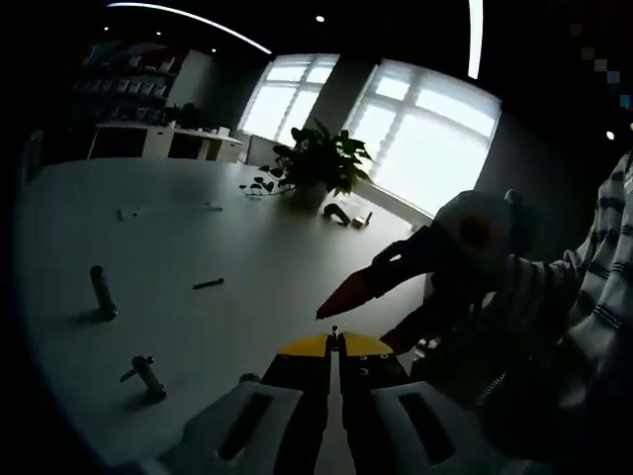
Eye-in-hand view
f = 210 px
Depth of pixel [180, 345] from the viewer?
approx. 17 centimetres
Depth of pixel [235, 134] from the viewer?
approx. 340 centimetres
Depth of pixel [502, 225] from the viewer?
approx. 12 centimetres
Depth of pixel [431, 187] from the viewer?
approx. 215 centimetres
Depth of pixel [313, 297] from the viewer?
approx. 36 centimetres
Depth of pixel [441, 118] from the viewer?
approx. 192 centimetres
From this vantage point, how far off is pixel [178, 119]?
approx. 197 centimetres
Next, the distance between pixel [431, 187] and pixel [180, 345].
approx. 250 centimetres
